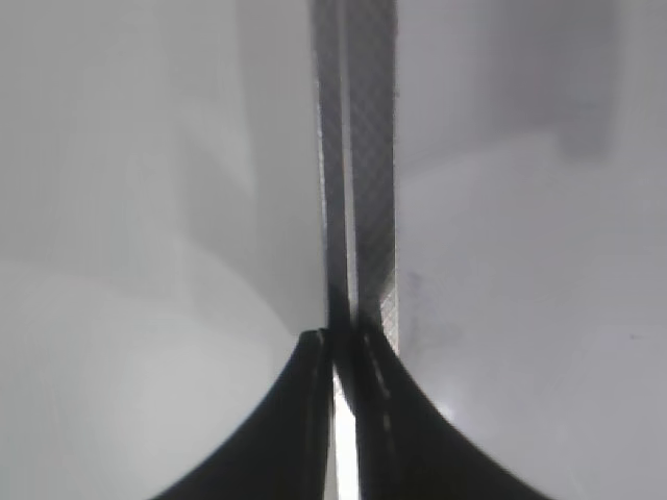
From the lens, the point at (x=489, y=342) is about 14 cm away.
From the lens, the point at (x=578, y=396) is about 15 cm away.
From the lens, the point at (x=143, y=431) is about 15 cm away.
